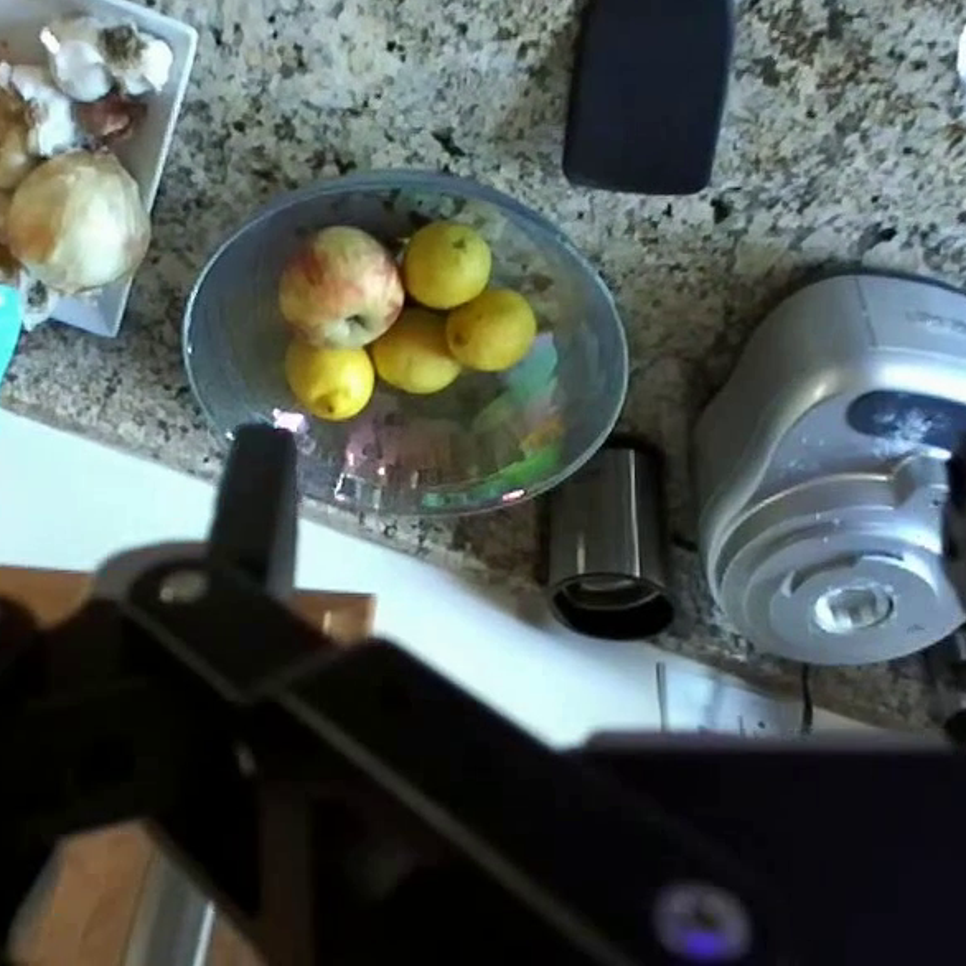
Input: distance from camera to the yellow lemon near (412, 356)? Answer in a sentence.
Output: The yellow lemon near (412, 356) is at a depth of 854 millimetres.
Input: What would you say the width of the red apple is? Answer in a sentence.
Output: To fit around the red apple, the fingers should spread 83 millimetres.
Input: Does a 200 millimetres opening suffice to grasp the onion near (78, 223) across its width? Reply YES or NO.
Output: YES
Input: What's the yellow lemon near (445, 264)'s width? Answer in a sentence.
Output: The yellow lemon near (445, 264) is approximately 58 millimetres in width.
